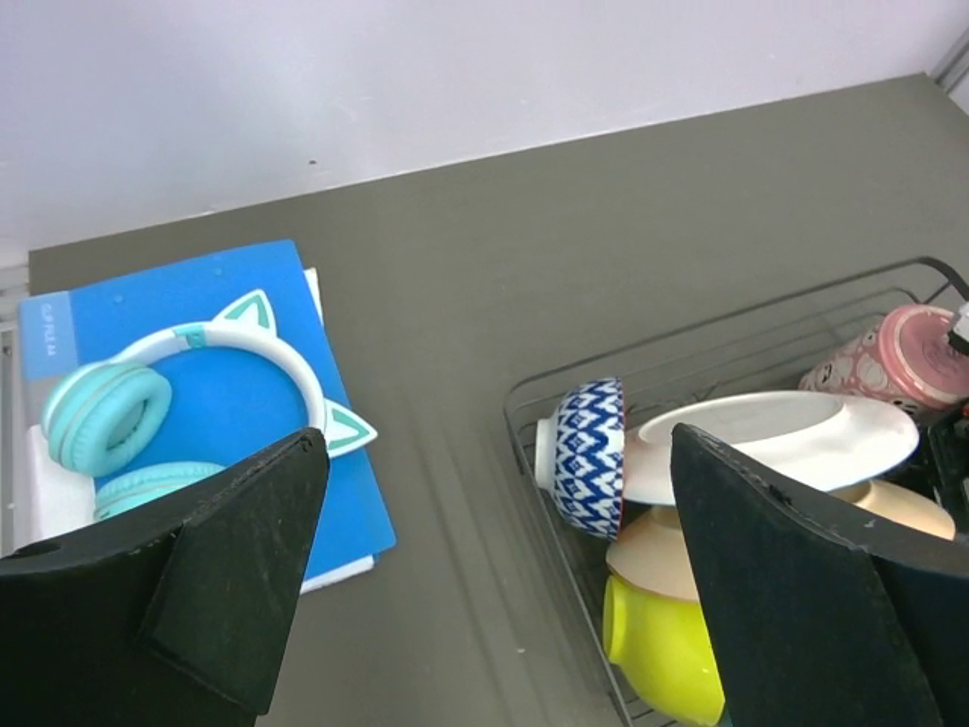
Input: Is the pink mug seen at (903, 364) left or right of the fingertips from this viewpoint?
Output: Right
Input: Please indicate whether the robot's gripper is to the left or right of the cream plate seen at (825, 439) in the image.
Output: Left
